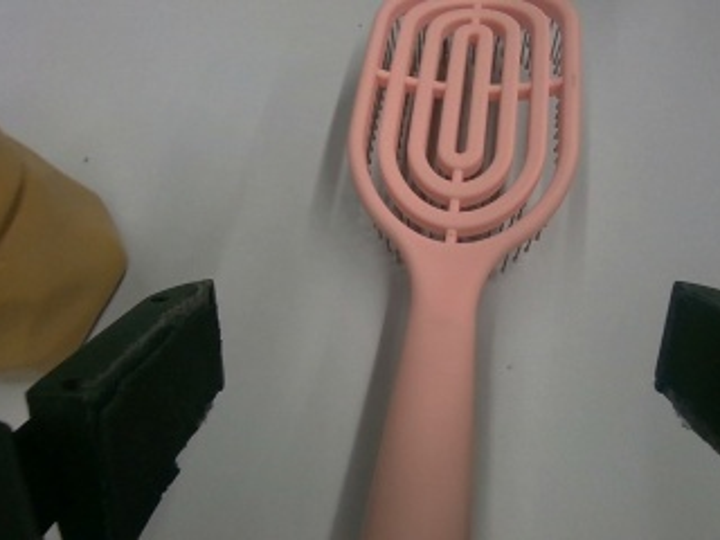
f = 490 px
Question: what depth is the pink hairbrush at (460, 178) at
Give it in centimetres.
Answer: Around 15.3 cm

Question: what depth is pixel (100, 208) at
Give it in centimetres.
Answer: Around 17.2 cm

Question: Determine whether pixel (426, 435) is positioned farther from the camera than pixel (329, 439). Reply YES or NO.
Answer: NO

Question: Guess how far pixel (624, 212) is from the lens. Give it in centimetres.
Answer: Around 17.9 cm

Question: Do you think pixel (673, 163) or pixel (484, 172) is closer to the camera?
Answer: Pixel (484, 172)

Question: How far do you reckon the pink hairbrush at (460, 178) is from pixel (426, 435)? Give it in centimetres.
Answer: Around 7.8 cm

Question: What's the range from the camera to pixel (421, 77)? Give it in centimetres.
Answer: Around 16.5 cm

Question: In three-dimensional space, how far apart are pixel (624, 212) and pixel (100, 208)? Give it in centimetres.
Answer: Around 18.9 cm

